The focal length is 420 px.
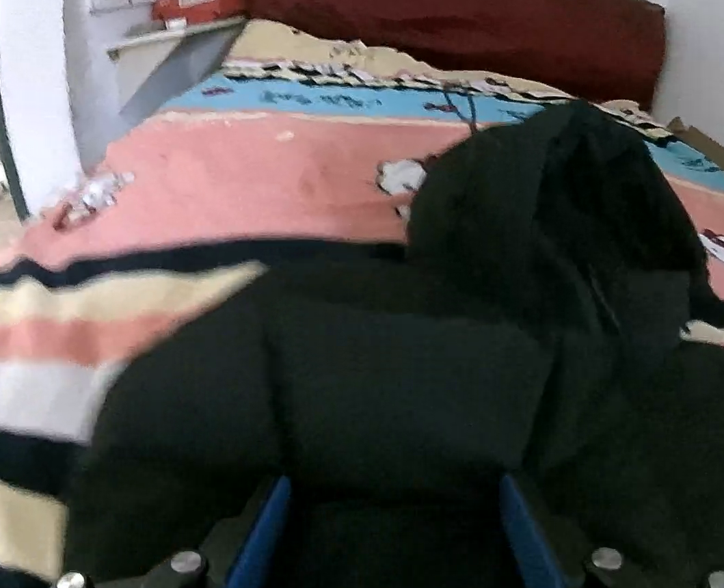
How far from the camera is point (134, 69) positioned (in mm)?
944

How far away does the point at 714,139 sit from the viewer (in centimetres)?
96.0

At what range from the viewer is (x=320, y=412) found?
0.130 meters

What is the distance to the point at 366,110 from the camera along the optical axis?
0.807 m

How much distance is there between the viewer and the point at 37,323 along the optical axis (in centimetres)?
24.2

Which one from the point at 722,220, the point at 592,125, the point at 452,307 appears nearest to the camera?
the point at 452,307

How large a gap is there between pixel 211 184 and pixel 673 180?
976 mm

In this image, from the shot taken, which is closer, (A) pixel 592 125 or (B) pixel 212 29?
(A) pixel 592 125

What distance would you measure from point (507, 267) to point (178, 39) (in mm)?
1123

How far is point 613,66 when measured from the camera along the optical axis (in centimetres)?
118.5

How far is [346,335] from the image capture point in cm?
14.7

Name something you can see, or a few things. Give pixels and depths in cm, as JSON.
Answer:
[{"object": "bed", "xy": [210, 182], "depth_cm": 43.8}, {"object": "black padded hooded jacket", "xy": [403, 374], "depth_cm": 13.6}]

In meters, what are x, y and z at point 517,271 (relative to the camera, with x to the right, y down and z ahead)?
(0.091, -0.015, 0.237)

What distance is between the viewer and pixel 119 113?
3.294 ft

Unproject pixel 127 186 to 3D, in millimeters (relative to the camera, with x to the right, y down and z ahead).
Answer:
(-280, -140, 439)

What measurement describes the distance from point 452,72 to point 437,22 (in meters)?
0.196

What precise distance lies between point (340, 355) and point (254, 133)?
558 mm
